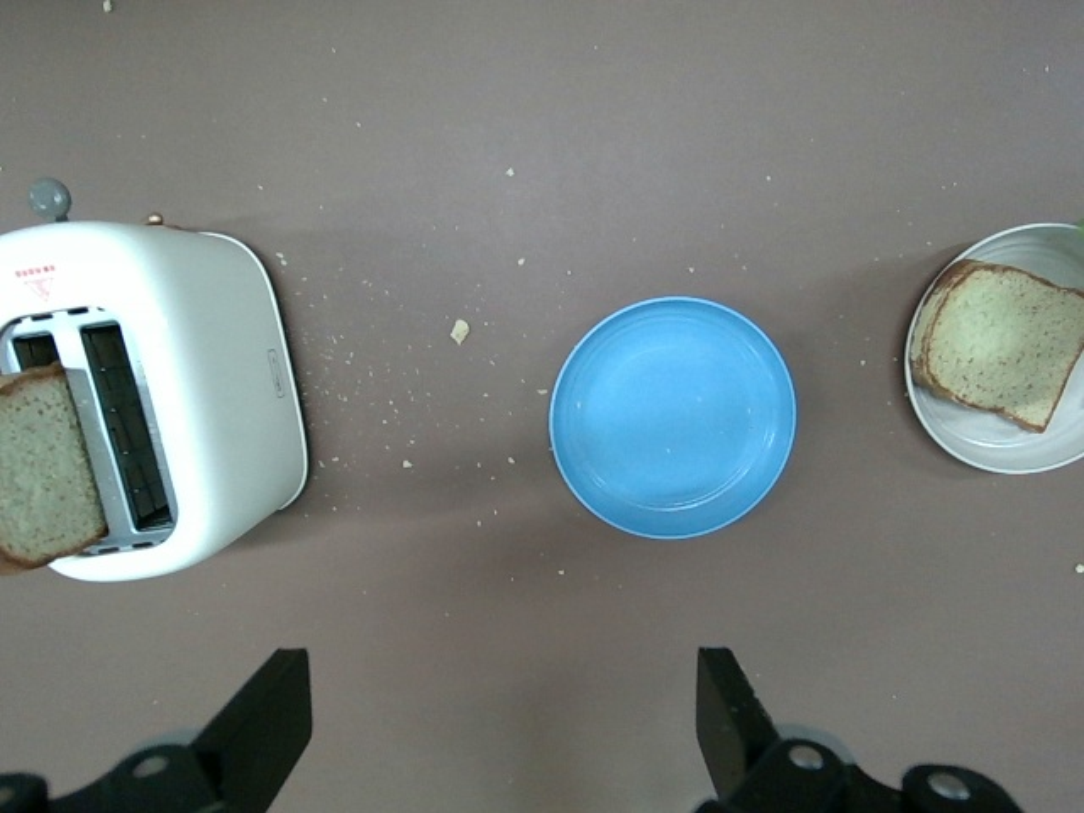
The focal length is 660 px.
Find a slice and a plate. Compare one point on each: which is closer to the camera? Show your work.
Slice: at (51, 503), depth ≈ 37.3 cm
Plate: at (671, 407), depth ≈ 54.3 cm
Compare the depths: 37.3 < 54.3
Closer to the camera: slice
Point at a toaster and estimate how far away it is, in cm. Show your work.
Location: (160, 320)
Edges: (113, 224), (190, 564)
Size in pixels = √((190 - 113)² + (564 - 224)²) = 349 px
Real size ≈ 21.0 cm
Depth = focal length × real size / size in pixels = 660 × 21.0 / 349 = 39.7 cm
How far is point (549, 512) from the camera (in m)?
0.57
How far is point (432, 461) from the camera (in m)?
0.56
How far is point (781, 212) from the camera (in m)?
0.52
